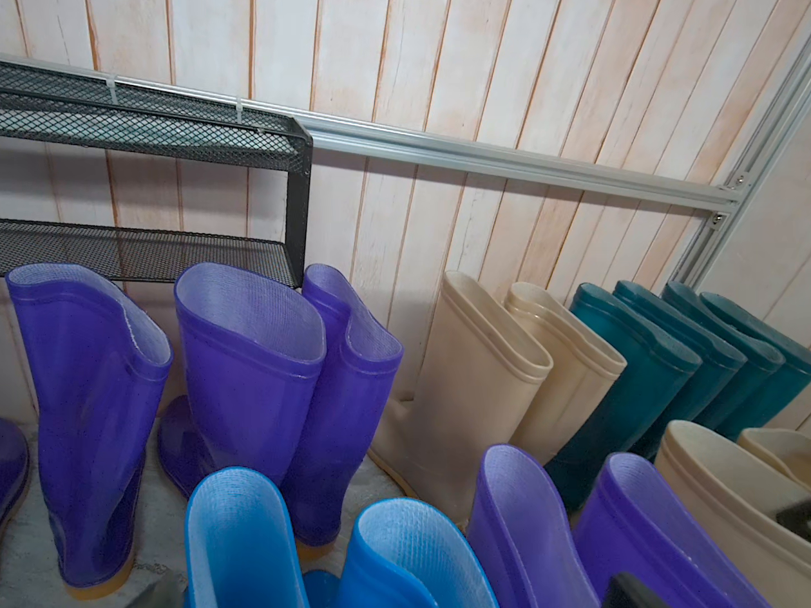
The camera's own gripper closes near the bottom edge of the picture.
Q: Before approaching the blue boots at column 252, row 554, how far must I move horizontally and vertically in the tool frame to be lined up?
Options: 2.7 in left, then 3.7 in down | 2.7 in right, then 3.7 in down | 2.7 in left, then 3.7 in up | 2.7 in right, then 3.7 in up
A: 2.7 in left, then 3.7 in down
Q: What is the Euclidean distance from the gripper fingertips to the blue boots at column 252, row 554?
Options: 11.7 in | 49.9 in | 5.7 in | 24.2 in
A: 5.7 in
